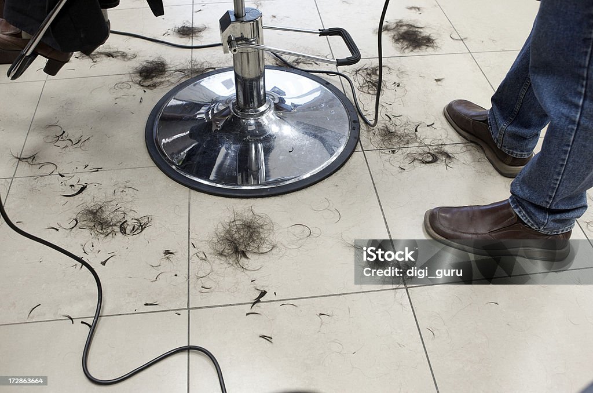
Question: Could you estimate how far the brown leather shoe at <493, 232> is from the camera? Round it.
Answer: I'd estimate 1.3 m.

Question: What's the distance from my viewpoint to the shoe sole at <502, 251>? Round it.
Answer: That's 1.3 m.

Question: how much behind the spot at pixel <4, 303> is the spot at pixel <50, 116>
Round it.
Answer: 0.4 m more distance.

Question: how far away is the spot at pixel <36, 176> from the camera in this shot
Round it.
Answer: 1.4 m, roughly.

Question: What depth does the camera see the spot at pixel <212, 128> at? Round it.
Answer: About 1.5 m.

